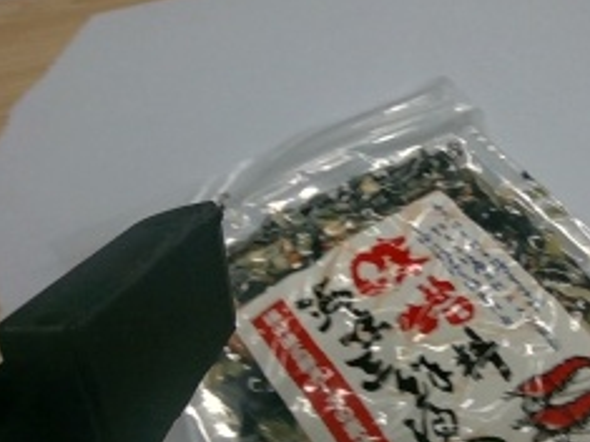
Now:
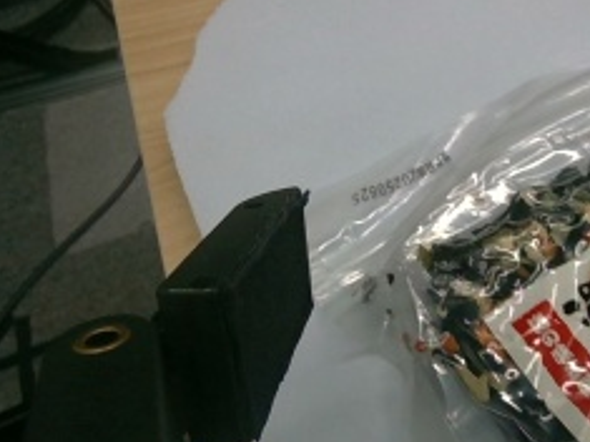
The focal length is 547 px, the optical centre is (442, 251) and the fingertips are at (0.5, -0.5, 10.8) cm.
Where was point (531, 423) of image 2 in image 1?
[252, 398]
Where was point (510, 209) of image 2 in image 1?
[262, 229]
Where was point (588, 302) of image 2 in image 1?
[320, 298]
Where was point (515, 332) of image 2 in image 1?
[253, 327]
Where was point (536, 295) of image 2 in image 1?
[274, 296]
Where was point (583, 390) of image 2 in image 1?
[302, 367]
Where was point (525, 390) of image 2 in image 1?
[253, 372]
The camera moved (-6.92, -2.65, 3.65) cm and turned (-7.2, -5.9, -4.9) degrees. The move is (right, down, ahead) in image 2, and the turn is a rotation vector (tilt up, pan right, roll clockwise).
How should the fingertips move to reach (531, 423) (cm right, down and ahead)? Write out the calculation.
Same point in image 1: (252, 398)
Lens distortion: small
With the camera's turn undone = (252, 398) rotated by (7.2, 5.9, 4.9) degrees = (308, 310)
Parallax in x = 308 - 531 = -223 px
Pixels from centre = 308 - 442 = -134 px
Depth = (focal length · move right - pixels from centre · move ahead) / parallax = (547 · (-6.92) - (-134) · 3.65) / (-223) = (-3785.24 - (-489.1)) / (-223) = -3296.14 / (-223) = 14.8 cm
Right of the camera = (x - centre x) · depth / focal length = (531 - 442) · 14.8 / 547 = 2.4 cm
Down from the camera = (y - centre y) · depth / focal length = (423 - 251) · 14.8 / 547 = 4.7 cm
From the fingertips = (right, down, depth) - fingertips = (2.4, 4.7, 14.8) - (0.5, -0.5, 10.8) = (1.9, 5.2, 4.0) cm
Between the fingers? no
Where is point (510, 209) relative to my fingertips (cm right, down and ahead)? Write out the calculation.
Same point in image 1: (262, 229)
Lens distortion: small
With the camera's turn undone = (262, 229) rotated by (7.2, 5.9, 4.9) degrees = (326, 148)
Parallax in x = 326 - 510 = -184 px
Pixels from centre = 326 - 442 = -116 px
Depth = (focal length · move right - pixels from centre · move ahead) / parallax = (547 · (-6.92) - (-116) · 3.65) / (-184) = (-3785.24 - (-423.4)) / (-184) = -3361.84 / (-184) = 18.3 cm
Right of the camera = (x - centre x) · depth / focal length = (510 - 442) · 18.3 / 547 = 2.3 cm
Down from the camera = (y - centre y) · depth / focal length = (209 - 251) · 18.3 / 547 = -1.4 cm
From the fingertips = (right, down, depth) - fingertips = (2.3, -1.4, 18.3) - (0.5, -0.5, 10.8) = (1.8, -0.9, 7.5) cm
Between the fingers? no
